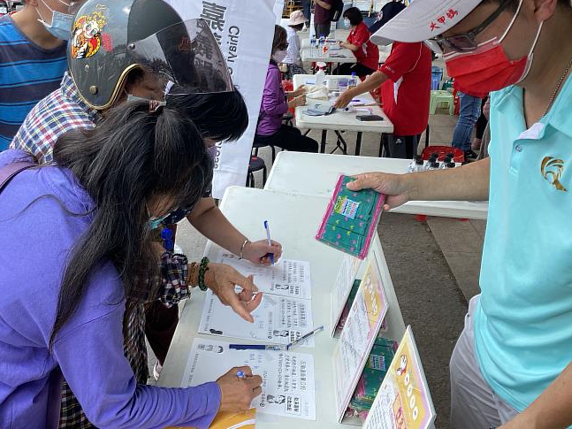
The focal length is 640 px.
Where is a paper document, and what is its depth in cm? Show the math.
Pixel: (359, 336)
Edge pixels: (338, 419), (373, 256)
Size in pixels = √((373 − 338)² + (419 − 256)²) = 167 px
Physical size ≈ 23.9 cm
Depth = focal length × physical size / size in pixels = 640 × 23.9 / 167 = 91.6 cm
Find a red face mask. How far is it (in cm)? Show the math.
Pixel: (490, 65)
Edge pixels: (453, 83), (540, 34)
Size in pixels = √((540 − 453)² + (83 − 34)²) = 100 px
Physical size ≈ 13.4 cm
Depth = focal length × physical size / size in pixels = 640 × 13.4 / 100 = 85.8 cm
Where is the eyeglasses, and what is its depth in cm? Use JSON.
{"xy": [469, 36], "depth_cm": 85.1}
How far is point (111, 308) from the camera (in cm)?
71.1
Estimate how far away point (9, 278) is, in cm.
69.6
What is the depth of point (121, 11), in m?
0.914
